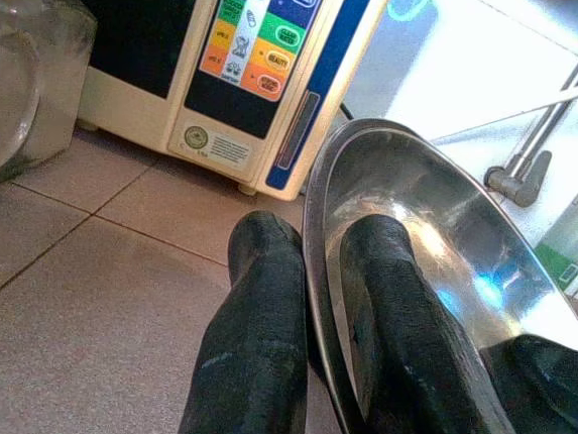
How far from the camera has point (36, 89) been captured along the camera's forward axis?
23.0 cm

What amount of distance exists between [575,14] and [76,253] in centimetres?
57.1

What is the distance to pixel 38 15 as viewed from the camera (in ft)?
0.676

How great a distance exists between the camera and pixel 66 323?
180 mm

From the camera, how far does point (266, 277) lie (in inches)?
2.84

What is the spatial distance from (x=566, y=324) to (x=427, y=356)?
0.189 meters

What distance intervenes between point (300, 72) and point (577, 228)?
0.440 meters

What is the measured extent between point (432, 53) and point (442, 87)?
0.137ft

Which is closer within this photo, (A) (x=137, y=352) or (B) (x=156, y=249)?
(A) (x=137, y=352)

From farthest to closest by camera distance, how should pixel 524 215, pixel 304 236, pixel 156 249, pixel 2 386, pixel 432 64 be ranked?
pixel 524 215 → pixel 432 64 → pixel 156 249 → pixel 2 386 → pixel 304 236

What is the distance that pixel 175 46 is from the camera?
0.316 metres

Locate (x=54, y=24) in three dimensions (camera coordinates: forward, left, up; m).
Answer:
(0.219, 0.126, 0.103)

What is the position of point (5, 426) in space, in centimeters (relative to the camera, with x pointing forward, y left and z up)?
(13.3, 9.3, -6.9)

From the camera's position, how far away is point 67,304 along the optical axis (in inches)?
7.48

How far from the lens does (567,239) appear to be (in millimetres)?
530

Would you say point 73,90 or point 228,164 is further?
point 228,164

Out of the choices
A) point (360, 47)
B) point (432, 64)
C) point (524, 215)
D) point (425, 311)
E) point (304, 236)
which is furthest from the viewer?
point (524, 215)

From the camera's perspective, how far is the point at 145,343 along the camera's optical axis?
189mm

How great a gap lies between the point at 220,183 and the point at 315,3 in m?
0.178

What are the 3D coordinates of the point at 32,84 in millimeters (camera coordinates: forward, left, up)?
(225, 142, 74)

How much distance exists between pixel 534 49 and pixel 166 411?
542 millimetres

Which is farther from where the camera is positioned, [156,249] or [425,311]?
[156,249]

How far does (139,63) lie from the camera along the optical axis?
1.050 ft
